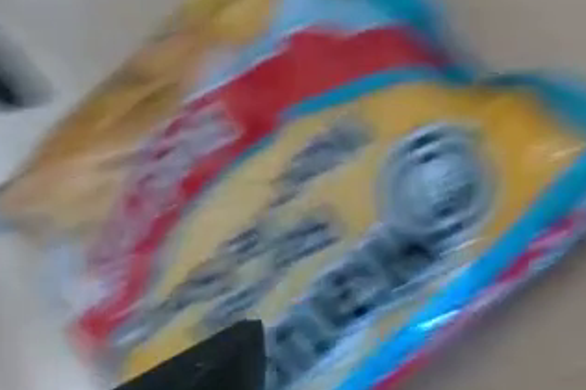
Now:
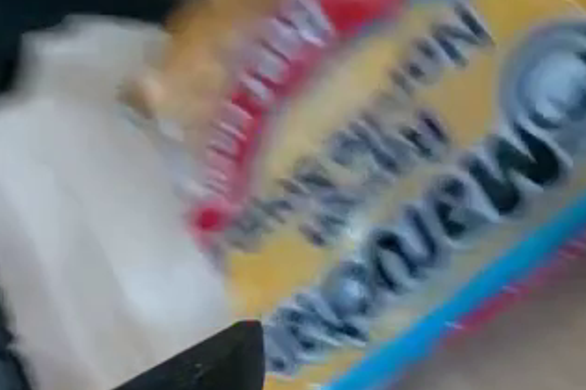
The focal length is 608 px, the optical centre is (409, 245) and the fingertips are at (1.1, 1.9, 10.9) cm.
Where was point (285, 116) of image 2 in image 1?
[184, 217]
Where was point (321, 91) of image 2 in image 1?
[218, 194]
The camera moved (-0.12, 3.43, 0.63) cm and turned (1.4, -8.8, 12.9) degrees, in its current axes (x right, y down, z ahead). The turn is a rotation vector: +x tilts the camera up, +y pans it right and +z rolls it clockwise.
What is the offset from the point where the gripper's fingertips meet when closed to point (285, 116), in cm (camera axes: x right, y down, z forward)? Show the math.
Same point in image 1: (184, 217)
Lens distortion: small
Without the rotation = (184, 217) rotated by (-1.4, 8.8, -12.9) degrees = (286, 271)
Parallax in y = 271 - 116 = 155 px
Pixels from centre = 271 - 245 = 26 px
Depth = (focal length * move down - pixels from centre * move ahead) / parallax = (608 * 3.43 - 26 * 0.63) / 155 = (2085.44 - 16.38) / 155 = 2069.06 / 155 = 13.3 cm
Right of the camera = (x - centre x) * depth / focal length = (285 - 409) * 13.3 / 608 = -2.7 cm
Down from the camera = (y - centre y) * depth / focal length = (116 - 245) * 13.3 / 608 = -2.8 cm
Offset = (right, down, depth) - fingertips = (-2.7, -2.8, 13.3) - (1.1, 1.9, 10.9) = (-3.8, -4.7, 2.4) cm
If I closed now, would that point be between the fingertips? no
